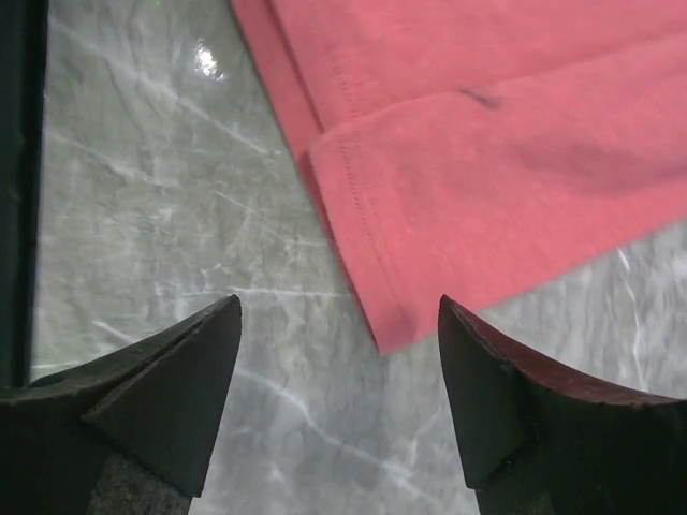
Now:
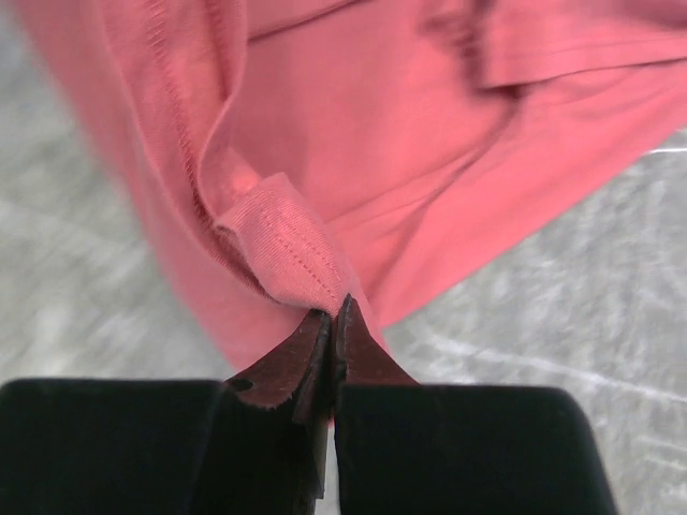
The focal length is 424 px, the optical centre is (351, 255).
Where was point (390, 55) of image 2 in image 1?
out of view
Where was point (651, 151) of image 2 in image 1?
out of view
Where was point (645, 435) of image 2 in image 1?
out of view
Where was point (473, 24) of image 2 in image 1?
out of view
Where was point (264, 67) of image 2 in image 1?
out of view
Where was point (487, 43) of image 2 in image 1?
out of view
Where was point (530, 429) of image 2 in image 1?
on the gripper
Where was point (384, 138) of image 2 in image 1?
out of view
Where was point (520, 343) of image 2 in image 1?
out of view
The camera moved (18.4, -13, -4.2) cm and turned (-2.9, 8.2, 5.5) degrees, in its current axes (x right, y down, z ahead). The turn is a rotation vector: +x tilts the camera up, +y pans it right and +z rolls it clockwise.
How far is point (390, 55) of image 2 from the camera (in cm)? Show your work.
Same point in image 1: out of view, so can't triangulate
Depth by eye ≈ 24.0 cm
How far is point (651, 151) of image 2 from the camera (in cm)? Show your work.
Same point in image 1: out of view, so can't triangulate
Depth by eye ≈ 30.9 cm
